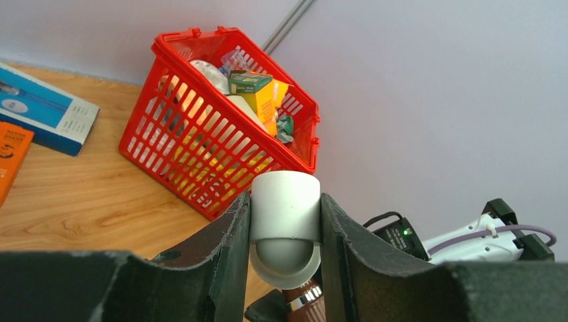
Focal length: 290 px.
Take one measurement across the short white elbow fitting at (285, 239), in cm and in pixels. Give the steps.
Physical size ≈ 5.6 cm
Edges: (285, 170), (285, 288)
Size in pixels = 288 - 170 = 118 px
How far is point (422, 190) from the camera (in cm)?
79.0
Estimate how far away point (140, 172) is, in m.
0.541
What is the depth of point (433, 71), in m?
0.760
